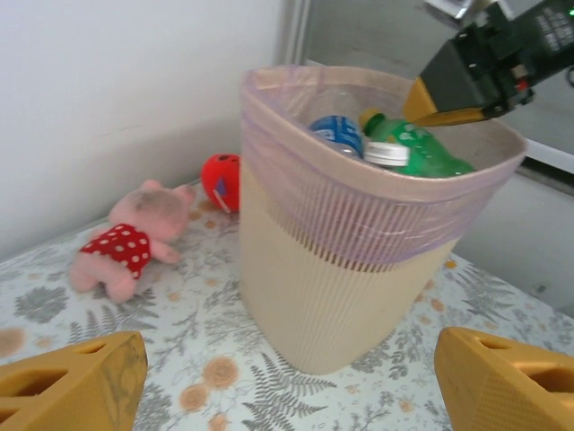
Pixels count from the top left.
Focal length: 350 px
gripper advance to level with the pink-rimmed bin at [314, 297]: 204 millimeters
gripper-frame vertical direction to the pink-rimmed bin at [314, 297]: down
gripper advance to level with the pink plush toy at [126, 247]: 332 millimeters
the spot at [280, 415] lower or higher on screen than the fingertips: lower
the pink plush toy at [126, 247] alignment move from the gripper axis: left: 213 millimeters; down: 166 millimeters
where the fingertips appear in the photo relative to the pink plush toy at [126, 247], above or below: below
